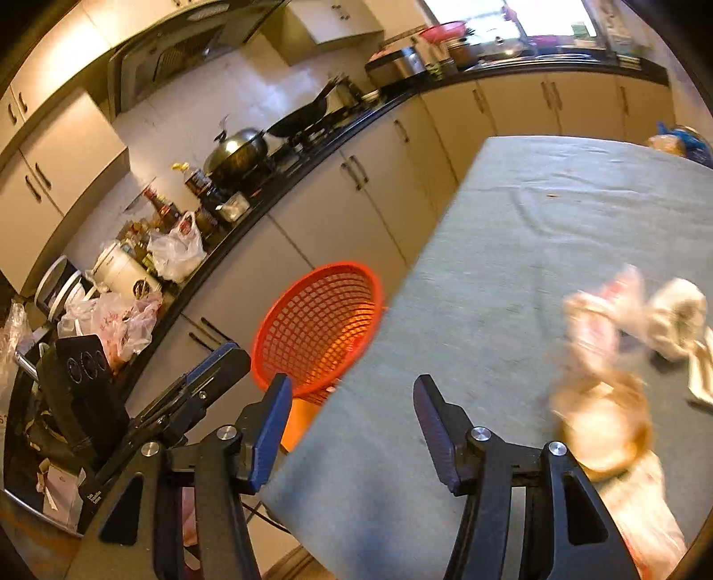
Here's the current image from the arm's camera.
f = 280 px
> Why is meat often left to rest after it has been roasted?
Resting allows the juices to redistribute, so the meat stays moist when it is cut.
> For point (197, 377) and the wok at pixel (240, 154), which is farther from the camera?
the wok at pixel (240, 154)
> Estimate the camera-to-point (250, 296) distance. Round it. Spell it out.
seventy-nine centimetres
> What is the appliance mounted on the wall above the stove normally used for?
Extracting smoke and cooking fumes
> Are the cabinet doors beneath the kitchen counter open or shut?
Shut
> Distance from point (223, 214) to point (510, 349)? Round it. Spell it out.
eighty-five centimetres
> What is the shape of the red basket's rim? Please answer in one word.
Round
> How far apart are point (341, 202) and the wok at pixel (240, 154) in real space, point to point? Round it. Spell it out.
forty-three centimetres
